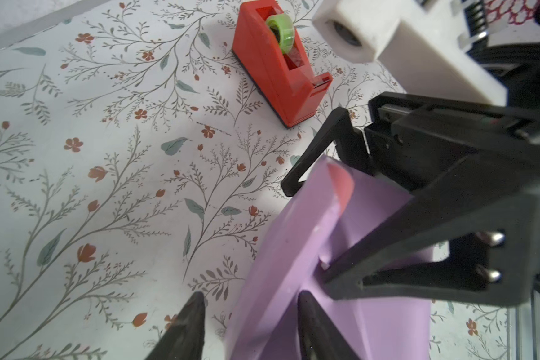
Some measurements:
Alignment to the red tape dispenser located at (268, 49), two components please: lateral and vertical. Give it in cm. Roughly is fine. Number only. Count right and down as positive. (2, -11)
Along the approach axis only, how far from the fingertips to the red tape dispenser? Give it in cm. Roughly is fine. Number only. 25
